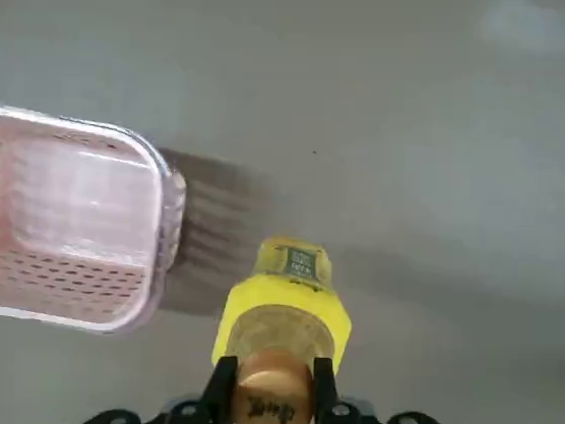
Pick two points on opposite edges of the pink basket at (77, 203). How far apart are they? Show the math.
Real size ~ 19.5 cm
Opposite edges: (48, 320), (83, 121)
Size in the image = sqrt((83 - 48)**2 + (320 - 121)**2) = 202 px
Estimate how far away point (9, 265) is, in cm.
47.9
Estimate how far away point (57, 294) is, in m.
0.433
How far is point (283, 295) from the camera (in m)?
0.180
